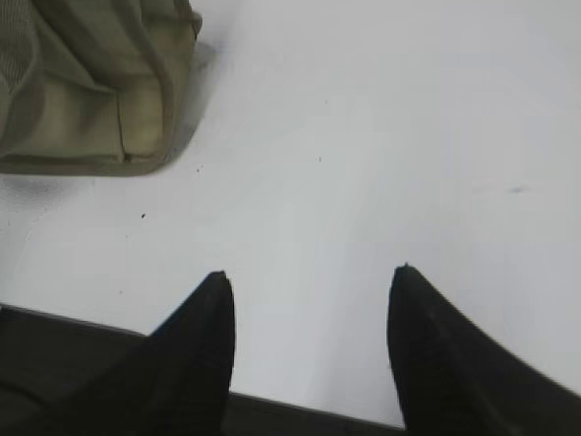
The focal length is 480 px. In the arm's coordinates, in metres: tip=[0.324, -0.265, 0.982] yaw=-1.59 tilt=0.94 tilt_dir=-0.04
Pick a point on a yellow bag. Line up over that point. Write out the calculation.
Yellow bag: pixel (93, 84)
Where the gripper would land: (295, 414)
Offset right in the picture ≈ -0.147 m
Offset up in the picture ≈ 0.214 m
Picture right, in the arm's axes = (cos(yaw), sin(yaw)) = (cos(-1.59), sin(-1.59)) = (-0.019, -1.000)
Picture up, in the arm's axes = (-sin(yaw), cos(yaw)) = (1.000, -0.019)
Move = offset right * picture right + offset up * picture up = -0.147 * (-0.019, -1.000) + 0.214 * (1.000, -0.019) = (0.217, 0.143) m
Target = tip + move = (0.324, -0.265) + (0.217, 0.143) = (0.541, -0.122) m
Length of the move = sqrt(0.217^2 + 0.143^2) = 0.260 m
Lined up to begin with (within 0.02 m)? 0.260 >= 0.02, so no
